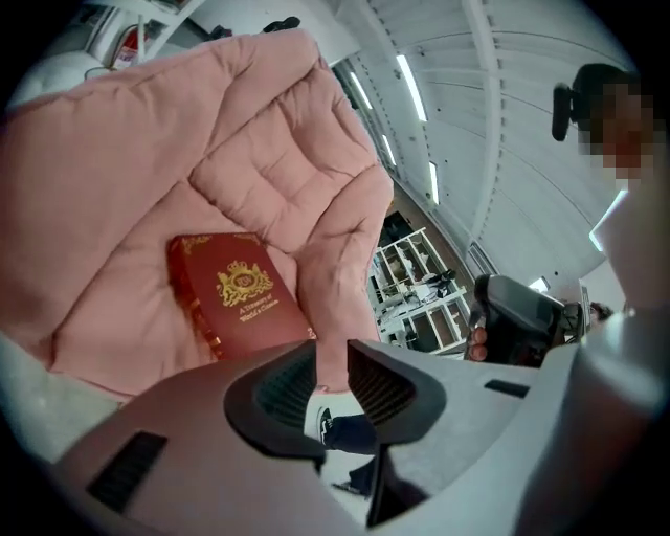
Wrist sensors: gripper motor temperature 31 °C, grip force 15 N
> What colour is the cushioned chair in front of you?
Pink
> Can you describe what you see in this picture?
Past my gripper's dark jaws, I see a red book with gold decoration on a pink cushioned seat, with a person at the right and white shelving under a curved, lit ceiling in the background.
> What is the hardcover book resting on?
The cushioned chair
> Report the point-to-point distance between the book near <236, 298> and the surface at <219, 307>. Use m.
0.03
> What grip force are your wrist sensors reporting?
15 N
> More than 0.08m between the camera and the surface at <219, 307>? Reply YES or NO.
YES
